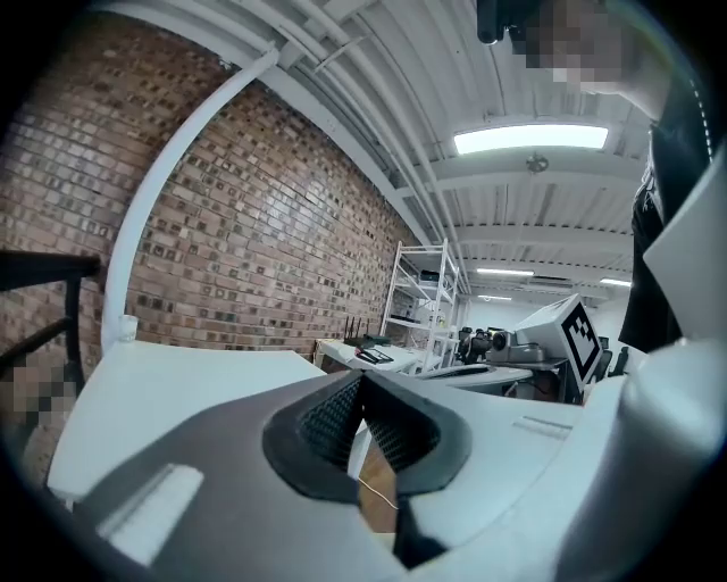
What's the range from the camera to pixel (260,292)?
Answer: 94.6 cm
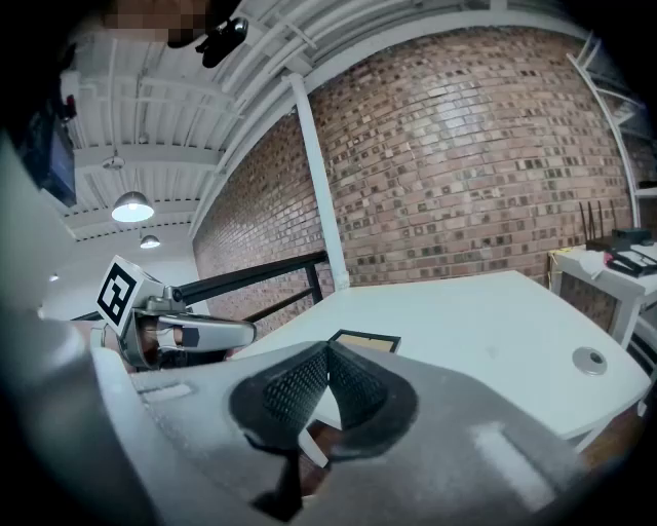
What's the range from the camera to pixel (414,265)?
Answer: 82.7 cm
